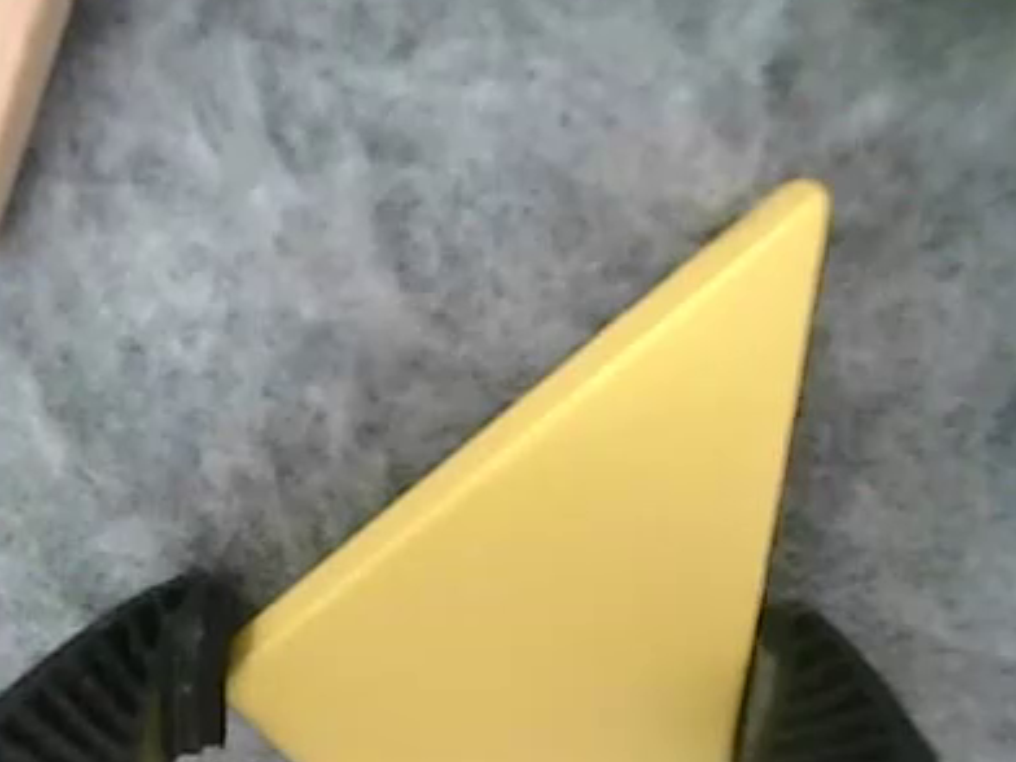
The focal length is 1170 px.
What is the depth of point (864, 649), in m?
0.118
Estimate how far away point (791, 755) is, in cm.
9.7
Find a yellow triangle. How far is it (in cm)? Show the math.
Pixel: (506, 675)
Edge pixels: (348, 544), (756, 618)
Size in pixels = √((756 − 348)² + (618 − 544)²) = 415 px
Real size ≈ 3.8 cm
Distance from the camera = focal length × real size / size in pixels = 1170 × 3.8 / 415 = 10.7 cm
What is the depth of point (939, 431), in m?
0.110
